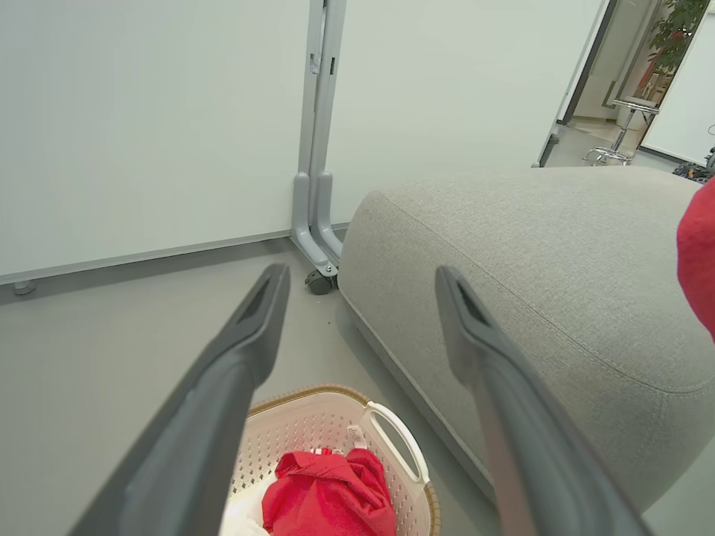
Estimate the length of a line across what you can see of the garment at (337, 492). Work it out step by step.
Actual size ≈ 14.8 cm
Opposite edges: (267, 492), (388, 492)
Size in the image = 388 − 267 = 121 px
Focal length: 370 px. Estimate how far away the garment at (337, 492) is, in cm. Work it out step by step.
Depth = focal length × actual size / size in the image = 370 × 14.8 / 121 = 45.3 cm
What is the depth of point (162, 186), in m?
0.737
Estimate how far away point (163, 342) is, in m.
0.688
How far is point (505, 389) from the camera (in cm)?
6.8
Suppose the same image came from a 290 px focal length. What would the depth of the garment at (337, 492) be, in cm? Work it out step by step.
Depth = focal length × actual size / size in the image = 290 × 14.8 / 121 = 35.5 cm
